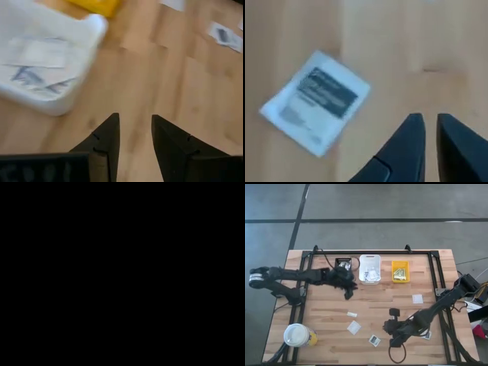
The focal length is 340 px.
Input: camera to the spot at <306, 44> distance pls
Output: It's roughly 24.1 centimeters from the lens.
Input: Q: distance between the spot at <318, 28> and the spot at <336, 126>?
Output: My estimate is 7.3 centimeters.
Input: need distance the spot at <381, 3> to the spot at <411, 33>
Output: Around 3.3 centimeters, point to point.
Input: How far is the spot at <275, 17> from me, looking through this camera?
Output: Roughly 24.8 centimeters from the viewpoint.
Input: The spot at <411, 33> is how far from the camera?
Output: The depth is 24.1 centimeters.
